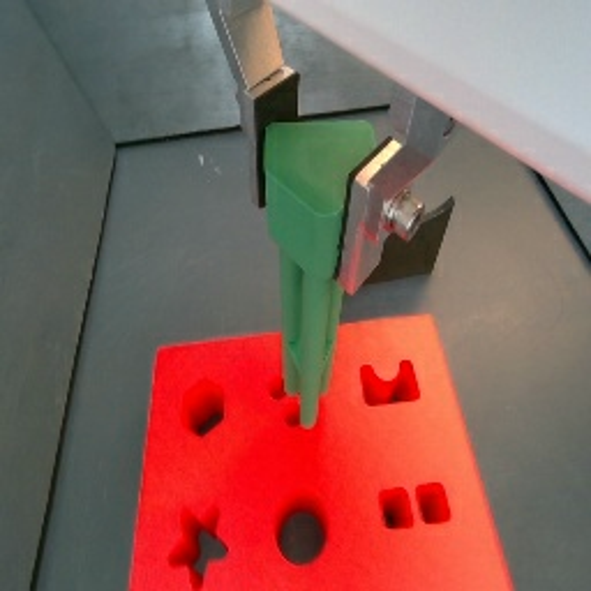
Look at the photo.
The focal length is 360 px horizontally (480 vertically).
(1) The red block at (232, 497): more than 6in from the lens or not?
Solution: yes
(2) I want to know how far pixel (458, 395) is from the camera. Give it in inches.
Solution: 12.8in.
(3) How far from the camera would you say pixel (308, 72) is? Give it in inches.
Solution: It's roughly 19.5in from the lens.
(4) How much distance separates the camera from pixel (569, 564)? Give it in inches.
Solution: About 10.3in.
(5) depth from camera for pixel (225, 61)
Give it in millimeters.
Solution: I'd estimate 481mm.
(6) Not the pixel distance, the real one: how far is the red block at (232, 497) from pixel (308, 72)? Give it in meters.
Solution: They're about 0.422m apart.
